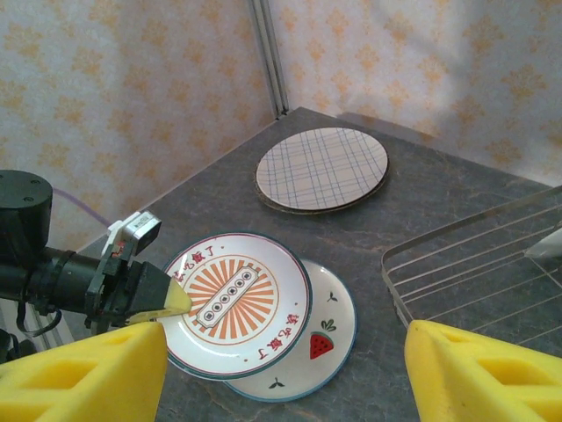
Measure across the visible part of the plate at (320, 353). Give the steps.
Physical size ≈ 17.8 cm
Edges: (267, 401), (342, 282)
Size in pixels = √((342 - 267)² + (401 - 282)²) = 141 px
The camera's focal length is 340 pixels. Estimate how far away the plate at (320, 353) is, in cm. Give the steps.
Distance from the camera = focal length × physical size / size in pixels = 340 × 17.8 / 141 = 42.9 cm
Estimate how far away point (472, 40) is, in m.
0.526
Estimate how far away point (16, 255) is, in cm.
30.0
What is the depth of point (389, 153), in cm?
70.6
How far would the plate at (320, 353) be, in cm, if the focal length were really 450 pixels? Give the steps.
Distance from the camera = focal length × physical size / size in pixels = 450 × 17.8 / 141 = 56.8 cm
